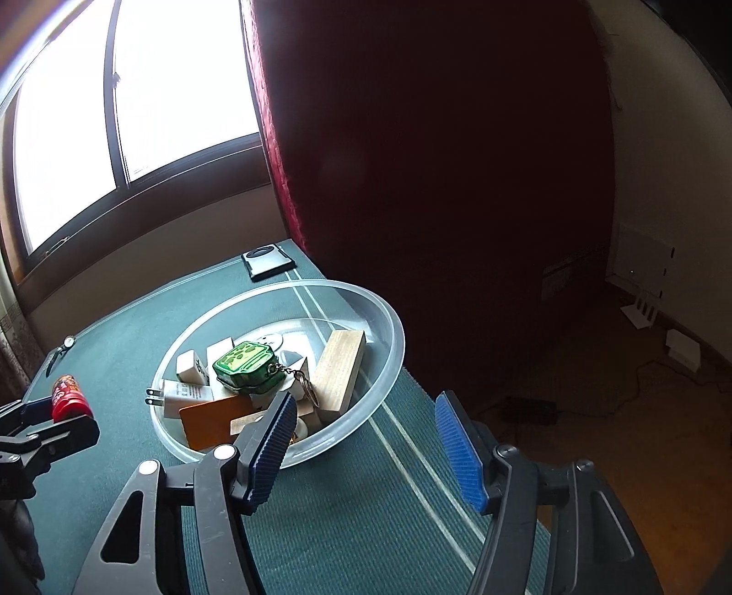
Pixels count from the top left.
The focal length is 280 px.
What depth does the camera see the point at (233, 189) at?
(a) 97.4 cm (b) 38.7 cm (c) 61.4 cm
(c) 61.4 cm
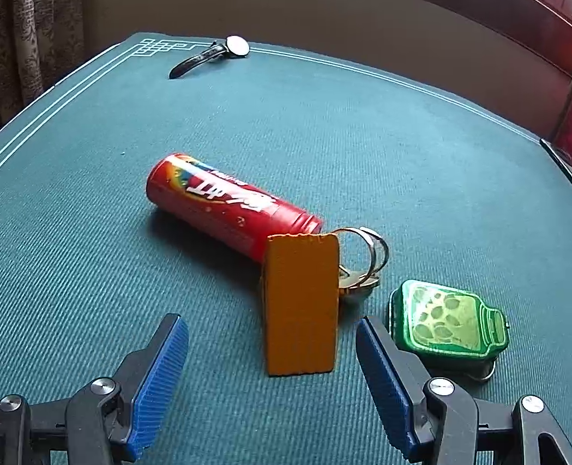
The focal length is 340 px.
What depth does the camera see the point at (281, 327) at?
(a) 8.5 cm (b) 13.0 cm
(b) 13.0 cm
